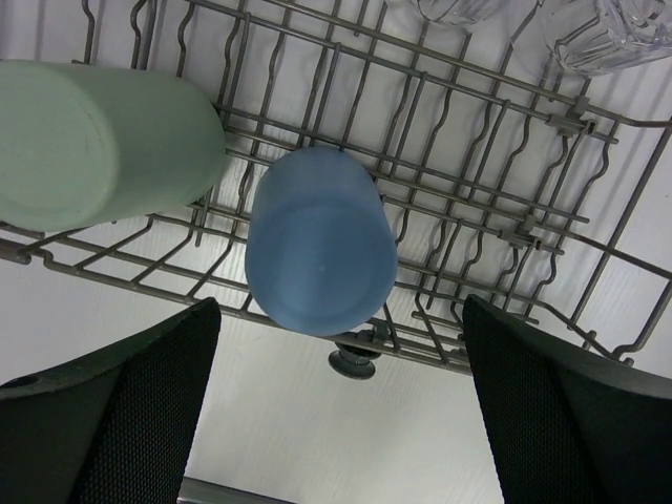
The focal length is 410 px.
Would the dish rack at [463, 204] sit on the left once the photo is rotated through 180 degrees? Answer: yes
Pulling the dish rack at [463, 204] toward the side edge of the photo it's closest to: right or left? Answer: right
